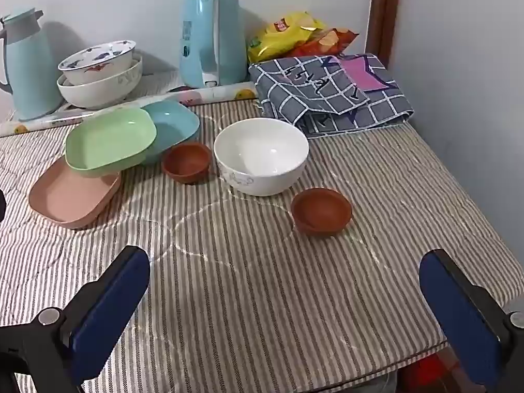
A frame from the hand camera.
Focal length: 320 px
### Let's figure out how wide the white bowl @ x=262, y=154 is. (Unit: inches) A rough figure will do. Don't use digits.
Five inches.

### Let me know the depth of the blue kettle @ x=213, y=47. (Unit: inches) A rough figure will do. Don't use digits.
Twenty-one inches.

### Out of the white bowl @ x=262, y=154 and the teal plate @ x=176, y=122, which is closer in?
The white bowl.

